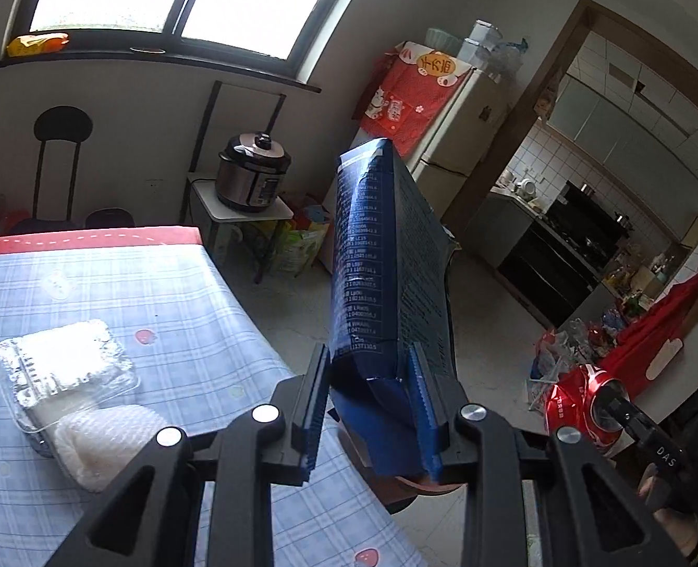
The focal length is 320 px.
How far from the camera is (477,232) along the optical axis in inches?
123.81

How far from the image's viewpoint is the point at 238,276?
155.0cm

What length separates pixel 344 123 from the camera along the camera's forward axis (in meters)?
1.634

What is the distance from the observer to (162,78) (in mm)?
871

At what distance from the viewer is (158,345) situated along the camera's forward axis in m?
0.360

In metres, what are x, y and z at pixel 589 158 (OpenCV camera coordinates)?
(2.447, -1.279, 2.414)

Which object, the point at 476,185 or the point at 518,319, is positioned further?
the point at 518,319

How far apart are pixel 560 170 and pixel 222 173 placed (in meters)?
3.370

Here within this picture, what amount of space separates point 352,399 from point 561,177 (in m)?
3.759

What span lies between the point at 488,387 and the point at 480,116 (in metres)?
1.527

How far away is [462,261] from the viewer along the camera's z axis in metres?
3.023

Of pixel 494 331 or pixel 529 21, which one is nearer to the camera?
pixel 529 21

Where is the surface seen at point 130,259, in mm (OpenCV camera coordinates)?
(-354, -36, 429)

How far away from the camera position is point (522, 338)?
242.0 cm

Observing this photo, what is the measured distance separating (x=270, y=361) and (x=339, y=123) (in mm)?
1562

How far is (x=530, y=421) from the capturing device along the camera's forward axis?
65.27 inches

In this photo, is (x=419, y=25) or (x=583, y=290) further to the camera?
(x=583, y=290)

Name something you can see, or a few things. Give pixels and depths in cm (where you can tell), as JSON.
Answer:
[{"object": "box", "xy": [389, 274], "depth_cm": 11.7}, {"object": "foam wad", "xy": [107, 436]}, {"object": "tray", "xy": [65, 363]}, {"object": "table", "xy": [201, 337], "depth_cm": 40.0}]
